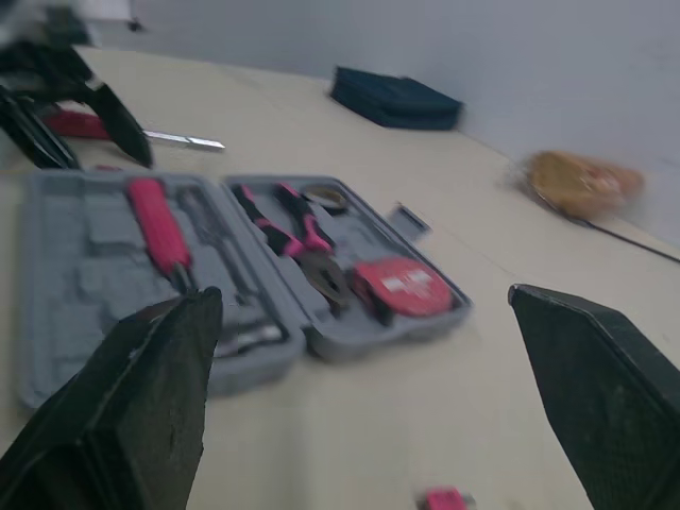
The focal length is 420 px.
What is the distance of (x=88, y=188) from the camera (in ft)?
0.983

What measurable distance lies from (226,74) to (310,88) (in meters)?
0.160

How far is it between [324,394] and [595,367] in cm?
17.3

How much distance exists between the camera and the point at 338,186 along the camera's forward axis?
1.342ft

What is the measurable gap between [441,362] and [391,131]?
1.733ft

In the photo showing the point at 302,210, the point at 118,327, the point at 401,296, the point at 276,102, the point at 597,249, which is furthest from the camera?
the point at 276,102

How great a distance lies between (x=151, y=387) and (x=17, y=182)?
0.328 m

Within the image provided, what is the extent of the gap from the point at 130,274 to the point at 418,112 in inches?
24.45

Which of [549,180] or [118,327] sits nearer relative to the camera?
[118,327]

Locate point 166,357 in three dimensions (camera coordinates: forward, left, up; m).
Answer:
(0.068, 0.028, -0.016)

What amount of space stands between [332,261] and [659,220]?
57.0 cm

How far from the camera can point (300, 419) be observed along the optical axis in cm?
21.1

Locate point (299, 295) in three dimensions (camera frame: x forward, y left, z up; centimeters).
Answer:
(26.2, 2.6, -2.4)

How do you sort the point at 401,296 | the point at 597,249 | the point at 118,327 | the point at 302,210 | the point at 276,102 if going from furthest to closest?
1. the point at 276,102
2. the point at 597,249
3. the point at 302,210
4. the point at 401,296
5. the point at 118,327

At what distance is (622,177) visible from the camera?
0.554 metres

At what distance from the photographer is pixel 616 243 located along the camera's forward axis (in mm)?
550

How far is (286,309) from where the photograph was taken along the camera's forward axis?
247 millimetres

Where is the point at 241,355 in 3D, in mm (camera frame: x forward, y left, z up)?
(218, 51, -50)

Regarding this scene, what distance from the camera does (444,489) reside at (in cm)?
19.1

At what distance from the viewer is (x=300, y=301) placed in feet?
0.848

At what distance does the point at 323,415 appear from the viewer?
0.707ft

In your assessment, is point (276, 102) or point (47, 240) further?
point (276, 102)
